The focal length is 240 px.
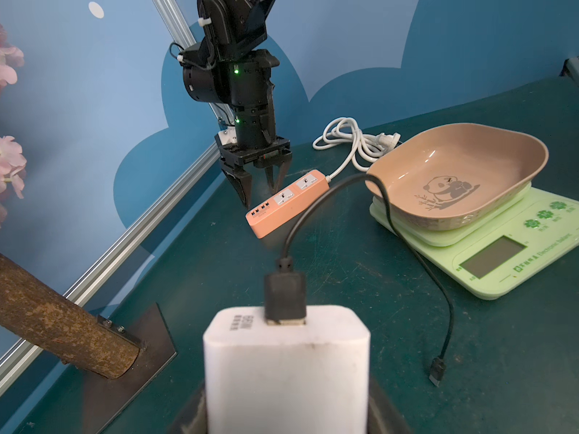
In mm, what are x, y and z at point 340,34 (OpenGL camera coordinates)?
(99, 332, -505)

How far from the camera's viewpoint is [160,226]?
54.1 cm

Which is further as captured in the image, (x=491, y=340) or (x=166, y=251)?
(x=166, y=251)

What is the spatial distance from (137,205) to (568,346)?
64.9cm

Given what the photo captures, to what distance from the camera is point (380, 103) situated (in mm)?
551

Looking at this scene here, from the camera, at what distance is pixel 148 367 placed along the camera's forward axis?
1.036 feet

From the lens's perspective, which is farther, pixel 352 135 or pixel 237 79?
pixel 352 135

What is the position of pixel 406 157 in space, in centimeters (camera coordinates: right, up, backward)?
(15.0, 6.9, -32.1)

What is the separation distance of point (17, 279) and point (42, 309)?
1.56 inches

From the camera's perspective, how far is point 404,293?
0.254 metres

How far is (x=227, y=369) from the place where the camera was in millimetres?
61

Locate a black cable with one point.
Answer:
[285,297]

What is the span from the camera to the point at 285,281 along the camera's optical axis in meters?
0.073

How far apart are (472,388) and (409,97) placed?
503 millimetres

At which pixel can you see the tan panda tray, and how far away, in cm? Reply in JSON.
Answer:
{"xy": [458, 177], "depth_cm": 29.0}

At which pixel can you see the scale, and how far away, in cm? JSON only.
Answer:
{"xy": [506, 255], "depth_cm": 22.3}

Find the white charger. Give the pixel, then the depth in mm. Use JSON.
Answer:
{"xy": [287, 372], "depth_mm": 60}

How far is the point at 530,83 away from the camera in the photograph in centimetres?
44.6

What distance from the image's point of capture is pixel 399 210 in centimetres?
25.2

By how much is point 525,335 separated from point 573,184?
0.599ft

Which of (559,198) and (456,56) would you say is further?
(456,56)
